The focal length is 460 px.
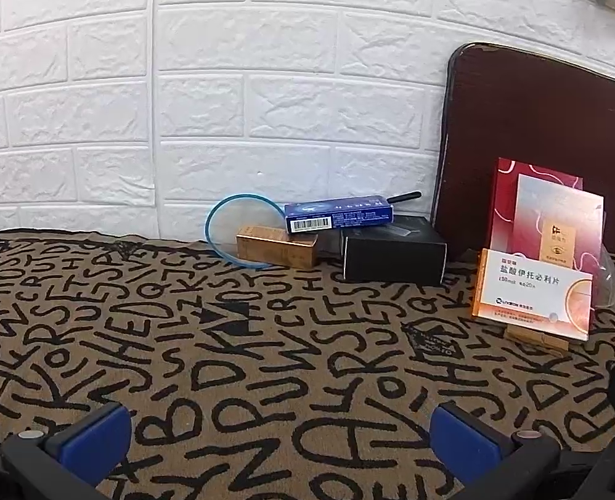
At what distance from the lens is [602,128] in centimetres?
40.6

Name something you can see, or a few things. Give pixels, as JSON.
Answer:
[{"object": "lettered cloth", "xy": [207, 333]}, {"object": "black box", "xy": [393, 259]}]

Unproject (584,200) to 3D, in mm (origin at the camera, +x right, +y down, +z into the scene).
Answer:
(254, -53, 364)

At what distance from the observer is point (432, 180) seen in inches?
17.09

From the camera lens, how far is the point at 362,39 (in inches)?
14.49

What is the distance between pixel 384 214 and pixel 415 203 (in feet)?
0.163

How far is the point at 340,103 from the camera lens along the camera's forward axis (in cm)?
38.6

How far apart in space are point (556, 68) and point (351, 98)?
0.709 ft

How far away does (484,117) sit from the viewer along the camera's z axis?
405mm

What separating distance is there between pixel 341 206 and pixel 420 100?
126 mm

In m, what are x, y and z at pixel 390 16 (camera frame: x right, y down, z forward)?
(0.075, -0.208, 0.365)

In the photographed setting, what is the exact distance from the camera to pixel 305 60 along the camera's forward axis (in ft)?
1.196

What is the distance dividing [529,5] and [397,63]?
6.57 inches

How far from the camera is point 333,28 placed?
14.11 inches

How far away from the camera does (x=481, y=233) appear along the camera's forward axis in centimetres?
45.1
